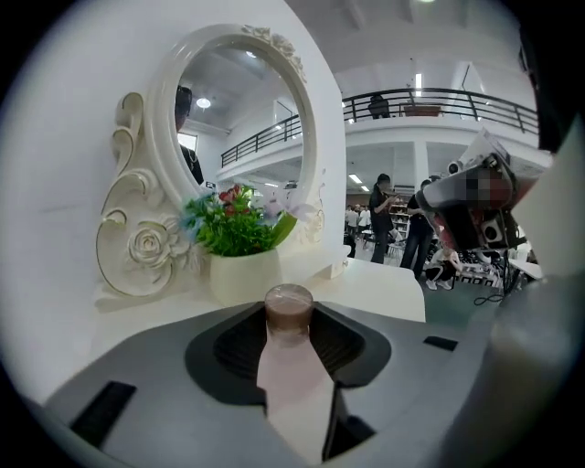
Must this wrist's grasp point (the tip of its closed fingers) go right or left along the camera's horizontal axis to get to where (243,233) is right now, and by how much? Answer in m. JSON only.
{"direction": "left", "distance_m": 0.073}

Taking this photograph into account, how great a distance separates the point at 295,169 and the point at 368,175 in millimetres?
2632

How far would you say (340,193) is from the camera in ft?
2.700

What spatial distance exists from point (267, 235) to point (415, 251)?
256.3cm

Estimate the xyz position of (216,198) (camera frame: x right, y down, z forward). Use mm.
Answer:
(-106, -51, 181)

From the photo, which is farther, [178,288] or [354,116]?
[354,116]

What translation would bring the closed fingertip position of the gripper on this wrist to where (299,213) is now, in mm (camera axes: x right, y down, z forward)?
(4, -83, 77)

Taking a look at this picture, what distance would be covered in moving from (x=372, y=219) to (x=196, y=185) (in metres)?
2.353

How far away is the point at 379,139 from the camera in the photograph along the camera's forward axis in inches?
83.41

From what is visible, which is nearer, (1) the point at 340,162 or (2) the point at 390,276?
(2) the point at 390,276

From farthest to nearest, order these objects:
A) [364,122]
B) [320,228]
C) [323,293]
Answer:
[364,122]
[320,228]
[323,293]

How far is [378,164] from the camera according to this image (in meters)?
3.413

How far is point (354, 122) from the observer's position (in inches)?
90.84

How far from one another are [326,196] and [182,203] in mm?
550

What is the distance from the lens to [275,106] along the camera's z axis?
10.542 feet

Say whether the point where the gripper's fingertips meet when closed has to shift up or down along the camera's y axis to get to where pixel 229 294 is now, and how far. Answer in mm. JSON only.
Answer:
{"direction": "down", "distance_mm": 34}

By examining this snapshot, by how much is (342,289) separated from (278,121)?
463.4 centimetres

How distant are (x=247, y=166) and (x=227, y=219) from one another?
16.074ft

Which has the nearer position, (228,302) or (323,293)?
(228,302)

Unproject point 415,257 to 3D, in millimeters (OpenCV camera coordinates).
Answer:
(2018, 367, 1774)

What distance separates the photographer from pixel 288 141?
3338mm

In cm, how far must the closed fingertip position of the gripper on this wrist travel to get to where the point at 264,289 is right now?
11.3

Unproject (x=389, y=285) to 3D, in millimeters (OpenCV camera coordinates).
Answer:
(346, 178, 405)

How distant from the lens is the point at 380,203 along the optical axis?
1.884m

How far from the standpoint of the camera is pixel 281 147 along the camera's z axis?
3446 mm

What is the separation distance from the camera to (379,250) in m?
1.891

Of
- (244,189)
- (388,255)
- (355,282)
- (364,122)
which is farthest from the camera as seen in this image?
(388,255)
